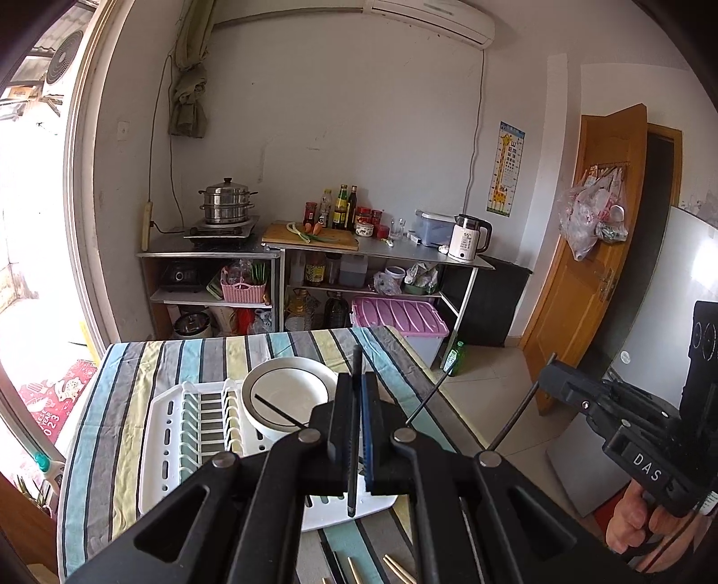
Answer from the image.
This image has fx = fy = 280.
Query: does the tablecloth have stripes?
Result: Yes, the tablecloth is striped.
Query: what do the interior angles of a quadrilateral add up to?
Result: 360 degrees
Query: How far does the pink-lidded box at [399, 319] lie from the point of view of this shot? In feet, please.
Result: 5.1
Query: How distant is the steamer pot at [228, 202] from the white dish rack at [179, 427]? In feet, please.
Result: 3.6
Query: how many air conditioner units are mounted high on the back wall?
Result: There is one air conditioner unit.
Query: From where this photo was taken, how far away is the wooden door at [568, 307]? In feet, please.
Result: 4.6
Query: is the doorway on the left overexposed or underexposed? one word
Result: Overexposed
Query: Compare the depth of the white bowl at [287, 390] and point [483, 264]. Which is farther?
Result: point [483, 264]
